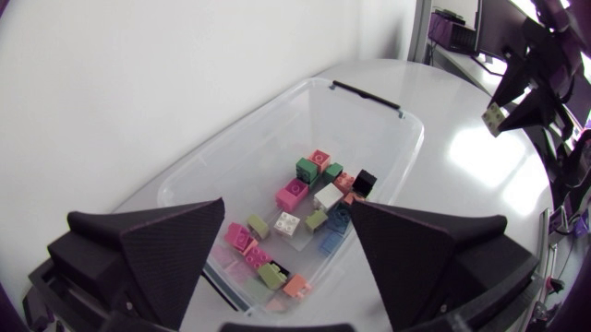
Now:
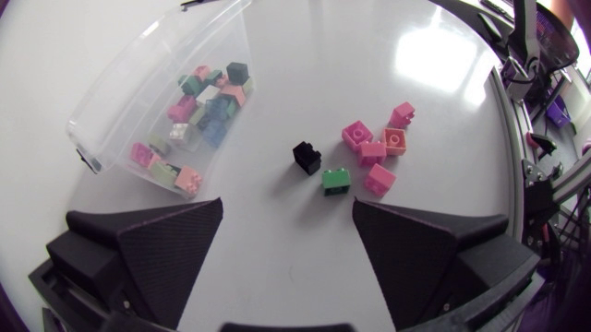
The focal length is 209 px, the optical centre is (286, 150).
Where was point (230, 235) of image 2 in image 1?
out of view
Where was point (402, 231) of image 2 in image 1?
on the gripper
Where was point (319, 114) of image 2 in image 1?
hidden
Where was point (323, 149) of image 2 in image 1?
hidden
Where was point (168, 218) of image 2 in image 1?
on the gripper
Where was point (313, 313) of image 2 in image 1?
out of view
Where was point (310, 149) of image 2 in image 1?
hidden
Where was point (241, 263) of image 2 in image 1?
out of view
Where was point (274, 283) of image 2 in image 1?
out of view
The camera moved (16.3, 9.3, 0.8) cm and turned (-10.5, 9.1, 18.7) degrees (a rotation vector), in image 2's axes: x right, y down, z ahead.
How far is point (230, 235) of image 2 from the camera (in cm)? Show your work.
Same point in image 1: out of view, so can't triangulate
Estimated depth ≈ 24.8 cm
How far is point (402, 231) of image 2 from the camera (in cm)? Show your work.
Same point in image 1: it moves with the camera, so can't triangulate
Estimated depth ≈ 6.2 cm
